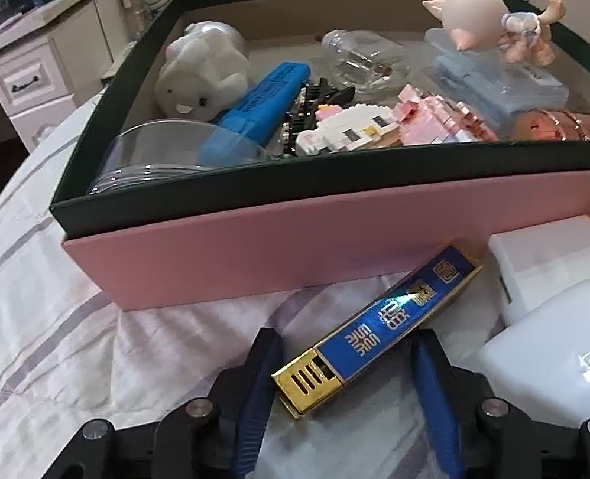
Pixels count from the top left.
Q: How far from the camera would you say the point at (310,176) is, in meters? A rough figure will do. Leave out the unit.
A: 0.09
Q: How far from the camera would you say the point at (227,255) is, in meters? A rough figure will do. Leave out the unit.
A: 0.11
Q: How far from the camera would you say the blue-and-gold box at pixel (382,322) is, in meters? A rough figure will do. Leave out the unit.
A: 0.11
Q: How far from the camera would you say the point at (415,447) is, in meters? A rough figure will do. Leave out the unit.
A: 0.09
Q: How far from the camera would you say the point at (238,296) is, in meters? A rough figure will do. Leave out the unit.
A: 0.13
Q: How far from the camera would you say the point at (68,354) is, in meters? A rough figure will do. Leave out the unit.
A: 0.12
